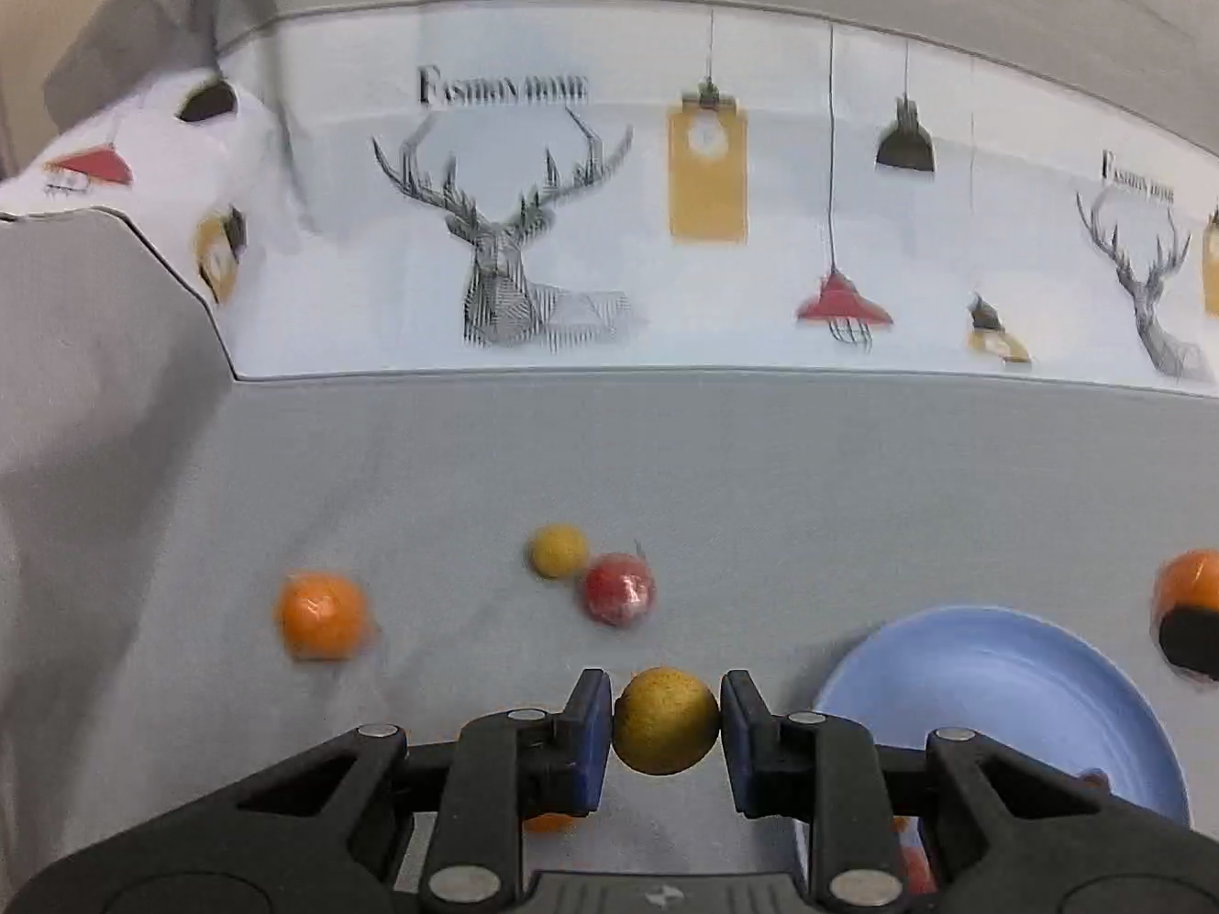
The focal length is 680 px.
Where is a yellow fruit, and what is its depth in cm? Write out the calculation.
Pixel: (667, 717)
Edges: (664, 775), (668, 668)
Size in the image = sqrt((668 - 664)**2 + (775 - 668)**2) = 107 px
True size ~ 2.3 cm
Distance from the camera = focal length * true size / size in the image = 680 * 2.3 / 107 = 14.6 cm
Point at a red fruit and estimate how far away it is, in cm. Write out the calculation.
Pixel: (615, 585)
Edges: (581, 590), (654, 590)
Size in the image = 654 - 581 = 73 px
True size ~ 3.2 cm
Distance from the camera = focal length * true size / size in the image = 680 * 3.2 / 73 = 29.8 cm
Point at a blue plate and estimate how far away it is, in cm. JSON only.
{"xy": [1008, 675], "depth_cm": 29.5}
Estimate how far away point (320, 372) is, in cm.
38.7
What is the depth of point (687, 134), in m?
0.46
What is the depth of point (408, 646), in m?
0.28
